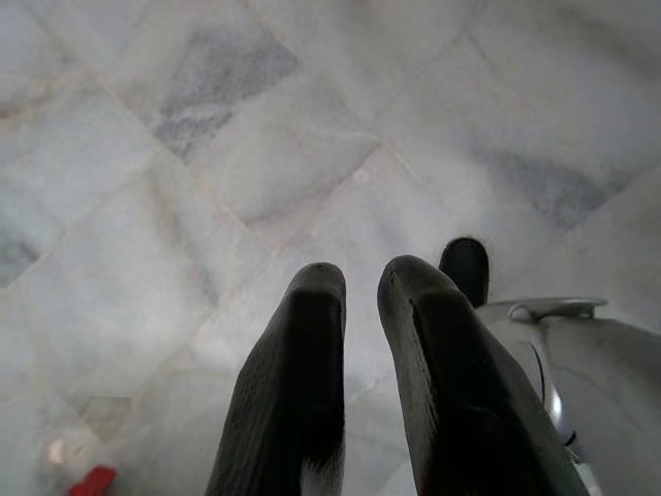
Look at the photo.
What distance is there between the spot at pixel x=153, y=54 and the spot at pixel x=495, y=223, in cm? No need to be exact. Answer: 62 cm
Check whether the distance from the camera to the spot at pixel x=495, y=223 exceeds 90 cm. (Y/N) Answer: N
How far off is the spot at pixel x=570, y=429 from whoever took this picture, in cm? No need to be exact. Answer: 24 cm
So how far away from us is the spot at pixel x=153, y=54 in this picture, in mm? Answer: 716 mm
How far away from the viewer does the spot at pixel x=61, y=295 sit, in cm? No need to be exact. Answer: 77 cm
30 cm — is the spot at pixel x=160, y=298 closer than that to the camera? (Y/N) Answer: N
